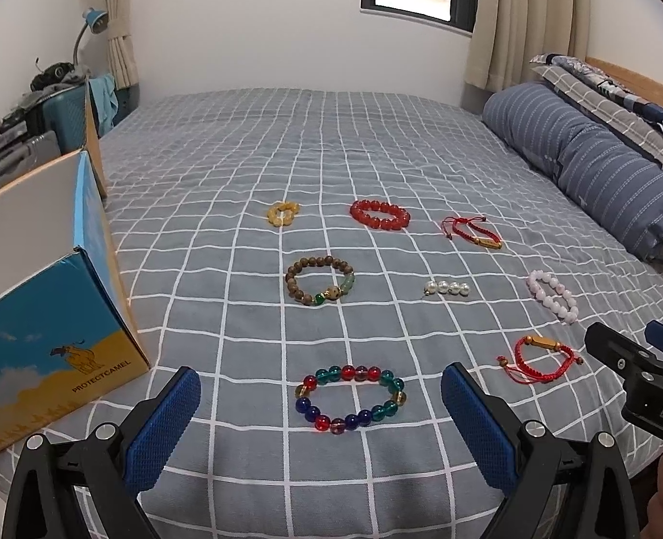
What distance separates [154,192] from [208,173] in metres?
0.105

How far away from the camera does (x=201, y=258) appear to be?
10.81 inches

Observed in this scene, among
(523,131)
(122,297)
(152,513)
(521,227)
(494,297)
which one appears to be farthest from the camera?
(523,131)

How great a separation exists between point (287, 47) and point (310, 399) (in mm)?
1232

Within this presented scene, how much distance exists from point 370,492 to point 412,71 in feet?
4.373

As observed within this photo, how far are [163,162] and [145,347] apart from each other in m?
0.504

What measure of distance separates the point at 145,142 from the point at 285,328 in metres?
0.792

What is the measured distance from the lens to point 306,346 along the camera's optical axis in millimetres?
217

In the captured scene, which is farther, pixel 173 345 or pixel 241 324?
pixel 241 324

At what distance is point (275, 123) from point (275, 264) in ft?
2.180

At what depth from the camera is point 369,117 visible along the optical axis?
87.6cm

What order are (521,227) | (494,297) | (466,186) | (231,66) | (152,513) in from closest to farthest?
(152,513) < (494,297) < (521,227) < (466,186) < (231,66)

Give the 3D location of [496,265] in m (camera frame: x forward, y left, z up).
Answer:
(0.307, -0.191, 0.007)

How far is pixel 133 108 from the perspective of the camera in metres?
0.986

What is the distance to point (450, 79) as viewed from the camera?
1019mm

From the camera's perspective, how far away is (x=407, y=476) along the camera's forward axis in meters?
0.139

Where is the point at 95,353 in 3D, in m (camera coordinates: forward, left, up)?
(0.138, 0.149, -0.050)

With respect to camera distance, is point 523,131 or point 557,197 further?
point 523,131

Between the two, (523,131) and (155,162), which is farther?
(523,131)

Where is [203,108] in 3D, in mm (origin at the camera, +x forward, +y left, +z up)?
(877, 446, 582)

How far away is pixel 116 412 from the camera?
0.146 meters

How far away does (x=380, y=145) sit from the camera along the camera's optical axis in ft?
2.198

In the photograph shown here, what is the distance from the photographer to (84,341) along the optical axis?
0.421ft
